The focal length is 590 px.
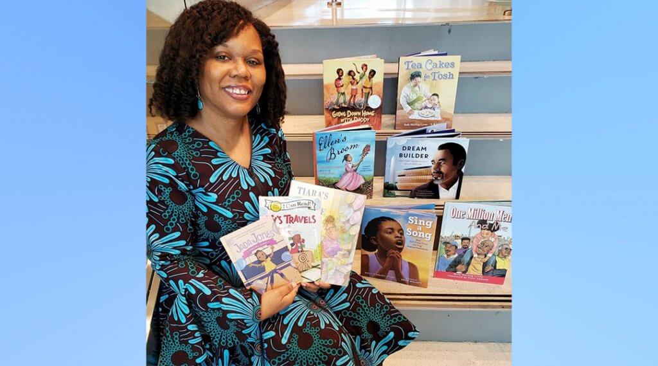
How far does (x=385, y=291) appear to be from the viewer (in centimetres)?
197

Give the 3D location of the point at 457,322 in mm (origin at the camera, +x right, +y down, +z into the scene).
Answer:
(458, 498, 2102)

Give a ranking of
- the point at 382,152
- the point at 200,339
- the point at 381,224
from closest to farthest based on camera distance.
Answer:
the point at 200,339 → the point at 381,224 → the point at 382,152

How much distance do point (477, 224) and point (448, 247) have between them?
0.42ft

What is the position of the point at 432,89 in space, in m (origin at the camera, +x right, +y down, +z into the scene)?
(0.40, -0.37, 2.31)

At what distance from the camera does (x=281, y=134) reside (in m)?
1.69

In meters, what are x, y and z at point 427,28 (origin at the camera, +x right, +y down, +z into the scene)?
(0.43, -0.68, 2.60)

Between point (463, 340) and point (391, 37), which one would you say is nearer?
point (463, 340)

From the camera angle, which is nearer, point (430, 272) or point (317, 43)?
point (430, 272)

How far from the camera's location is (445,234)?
201 cm

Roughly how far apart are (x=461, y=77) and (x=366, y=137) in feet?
2.53

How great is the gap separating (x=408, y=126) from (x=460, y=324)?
79 cm

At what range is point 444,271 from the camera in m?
2.05

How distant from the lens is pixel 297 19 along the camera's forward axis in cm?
364

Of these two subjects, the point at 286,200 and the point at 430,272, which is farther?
the point at 430,272

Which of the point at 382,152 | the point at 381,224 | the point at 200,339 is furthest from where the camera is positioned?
the point at 382,152

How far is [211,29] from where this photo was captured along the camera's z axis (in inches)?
56.8

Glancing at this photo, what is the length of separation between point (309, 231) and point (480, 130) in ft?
3.51

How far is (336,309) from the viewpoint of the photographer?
1631mm

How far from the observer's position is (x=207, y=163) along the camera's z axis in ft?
4.84

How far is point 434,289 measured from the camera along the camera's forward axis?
2.00 m

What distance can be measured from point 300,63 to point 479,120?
853mm

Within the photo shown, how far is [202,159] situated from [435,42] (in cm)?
151
